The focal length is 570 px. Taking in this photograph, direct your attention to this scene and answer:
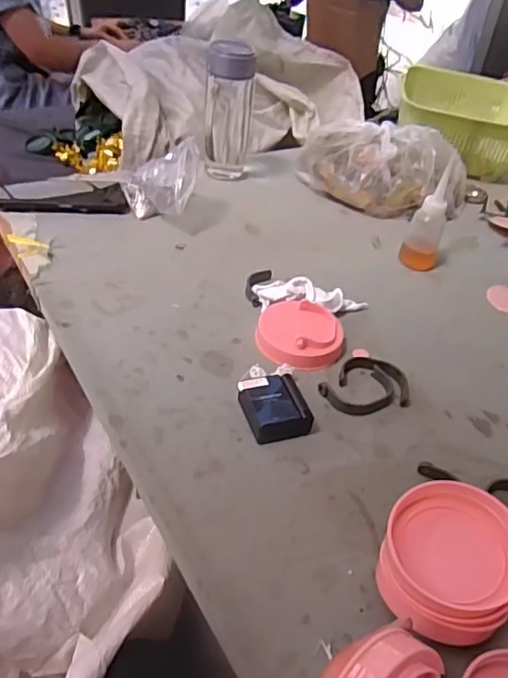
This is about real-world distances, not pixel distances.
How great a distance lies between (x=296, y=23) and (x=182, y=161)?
129.4cm

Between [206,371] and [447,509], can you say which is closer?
[447,509]

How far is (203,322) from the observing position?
64.5cm

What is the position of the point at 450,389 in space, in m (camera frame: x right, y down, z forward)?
(0.216, 0.056, 0.609)

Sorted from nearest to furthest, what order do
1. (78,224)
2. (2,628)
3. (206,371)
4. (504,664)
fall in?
(504,664) → (2,628) → (206,371) → (78,224)

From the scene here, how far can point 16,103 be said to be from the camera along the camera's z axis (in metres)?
1.809

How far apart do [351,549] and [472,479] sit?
146mm

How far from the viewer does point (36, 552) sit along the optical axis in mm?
483

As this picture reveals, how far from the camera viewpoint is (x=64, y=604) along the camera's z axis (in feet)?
1.543

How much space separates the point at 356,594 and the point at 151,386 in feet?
0.913

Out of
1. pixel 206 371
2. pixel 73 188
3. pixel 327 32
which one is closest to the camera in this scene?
pixel 206 371

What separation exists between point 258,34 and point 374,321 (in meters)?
0.962

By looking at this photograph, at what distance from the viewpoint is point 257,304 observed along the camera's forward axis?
67.4 cm

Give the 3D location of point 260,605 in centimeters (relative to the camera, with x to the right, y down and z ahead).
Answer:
(0.5, 19.8, 39.7)

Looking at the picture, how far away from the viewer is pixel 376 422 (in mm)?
553

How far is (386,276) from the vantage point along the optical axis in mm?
753

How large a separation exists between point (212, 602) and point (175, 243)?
0.488 m

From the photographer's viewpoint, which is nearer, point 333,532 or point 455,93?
point 333,532

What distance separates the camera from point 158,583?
48.1cm

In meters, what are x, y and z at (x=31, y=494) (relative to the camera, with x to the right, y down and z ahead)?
(-0.206, 0.145, 0.516)

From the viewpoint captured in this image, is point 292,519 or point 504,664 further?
point 292,519

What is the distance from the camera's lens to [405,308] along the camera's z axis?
2.314 feet

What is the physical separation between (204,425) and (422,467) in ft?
0.677
